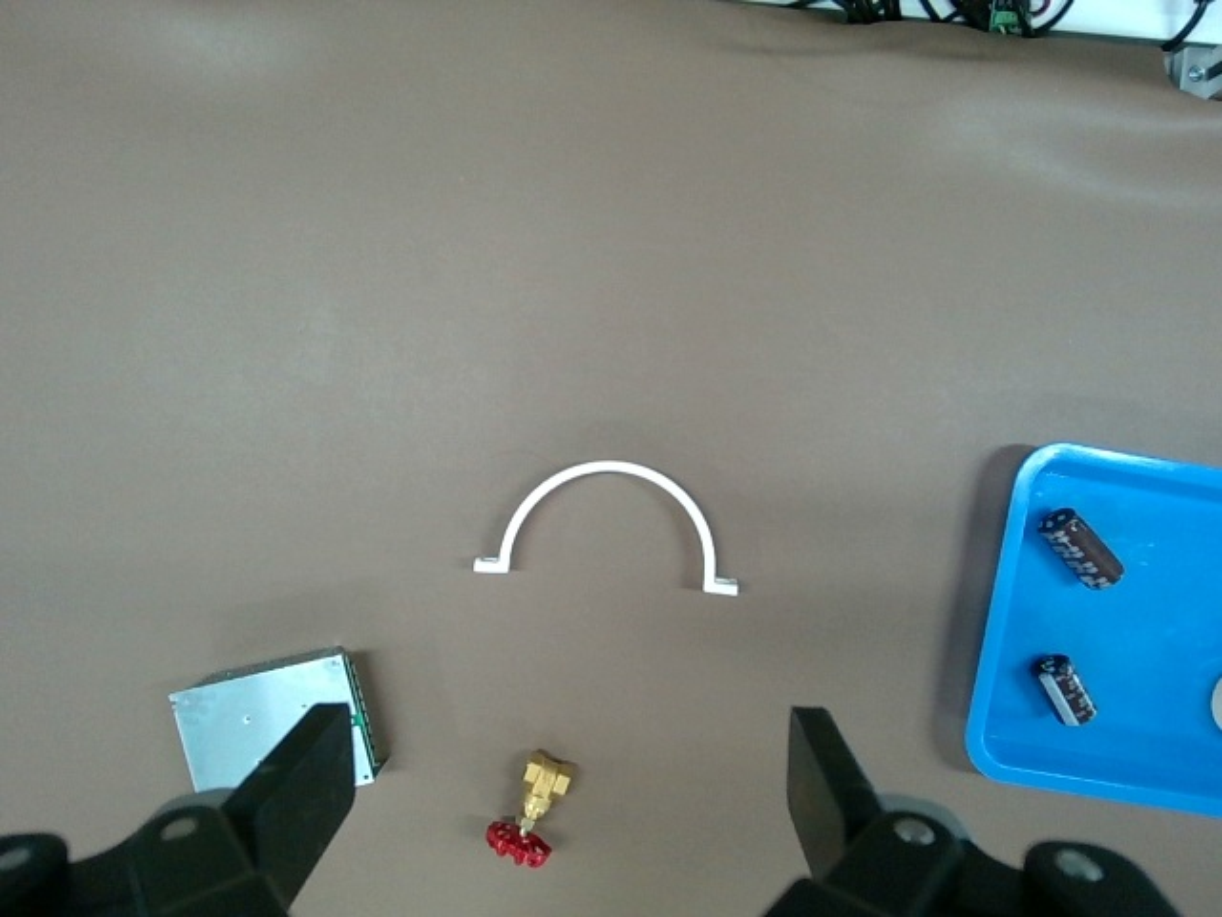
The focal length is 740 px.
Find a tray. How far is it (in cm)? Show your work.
Position in the image: (1138, 639)
Edge pixels: (1089, 796), (1143, 456)
Span in pixels = √((1143 - 1089)² + (796 - 456)²) = 344 px
Physical span ≈ 26.3 cm
Depth = focal length × physical span / span in pixels = 740 × 26.3 / 344 = 56.6 cm
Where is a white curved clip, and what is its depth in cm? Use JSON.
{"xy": [715, 583], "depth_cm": 55.4}
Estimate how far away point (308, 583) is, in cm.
57.1
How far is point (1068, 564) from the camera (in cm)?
57.2
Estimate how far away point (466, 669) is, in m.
0.577
